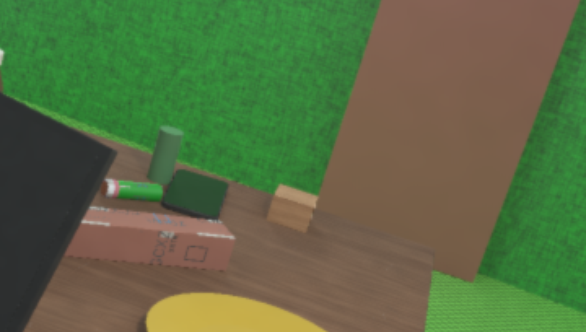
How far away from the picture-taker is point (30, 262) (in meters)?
0.851

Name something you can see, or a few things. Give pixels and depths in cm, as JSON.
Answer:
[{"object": "phone", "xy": [196, 196], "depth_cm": 140.7}, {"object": "box", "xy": [152, 240], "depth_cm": 118.1}, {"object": "cylinder", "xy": [165, 155], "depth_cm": 142.4}]

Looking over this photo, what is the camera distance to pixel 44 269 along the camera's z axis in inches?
33.29

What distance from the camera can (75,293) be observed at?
3.524 ft

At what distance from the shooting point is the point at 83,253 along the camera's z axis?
1.153m

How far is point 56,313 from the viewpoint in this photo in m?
1.025

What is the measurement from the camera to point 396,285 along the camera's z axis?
1345 millimetres

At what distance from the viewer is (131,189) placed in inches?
52.69
